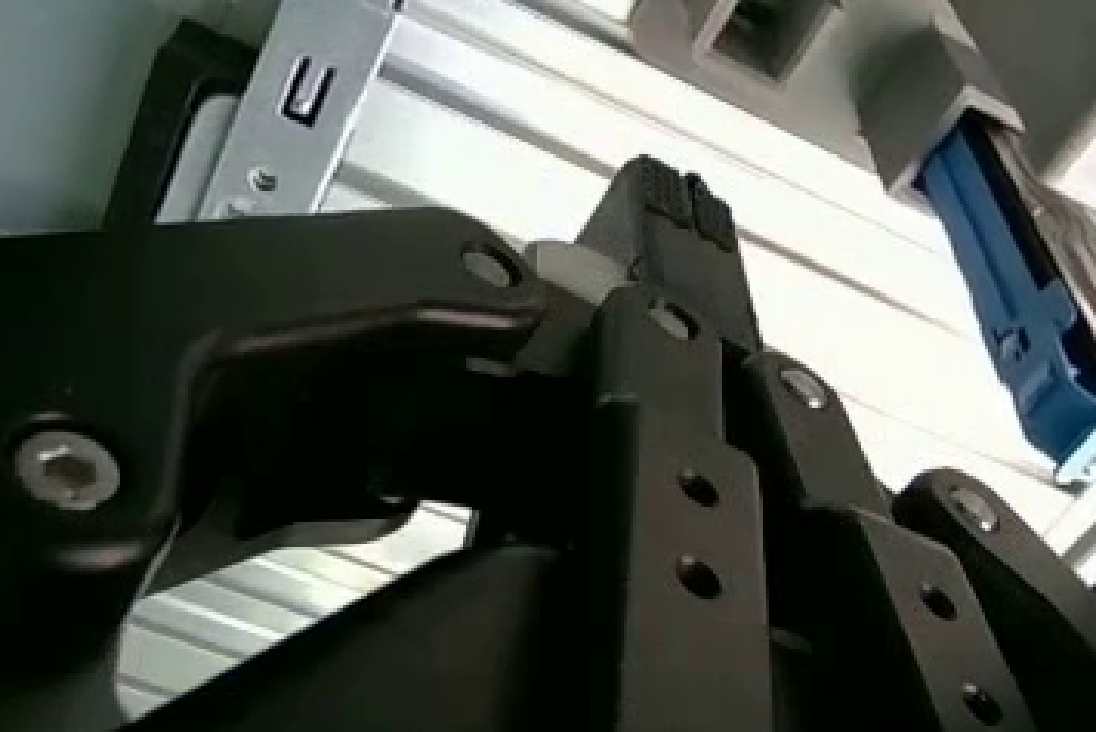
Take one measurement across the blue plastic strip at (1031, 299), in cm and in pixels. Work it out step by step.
True size ≈ 2.1 cm
Edge pixels: (979, 321), (1062, 287)
Size in the image = sqrt((1062 - 979)^2 + (321 - 287)^2) = 90 px
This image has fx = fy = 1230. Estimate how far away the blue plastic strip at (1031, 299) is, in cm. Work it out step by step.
Distance from the camera = focal length * true size / size in the image = 1230 * 2.1 / 90 = 28.7 cm
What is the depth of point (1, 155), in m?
0.210
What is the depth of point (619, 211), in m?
0.156
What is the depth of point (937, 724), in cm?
8.0
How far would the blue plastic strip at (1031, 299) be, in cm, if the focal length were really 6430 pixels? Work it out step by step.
Distance from the camera = focal length * true size / size in the image = 6430 * 2.1 / 90 = 150.0 cm
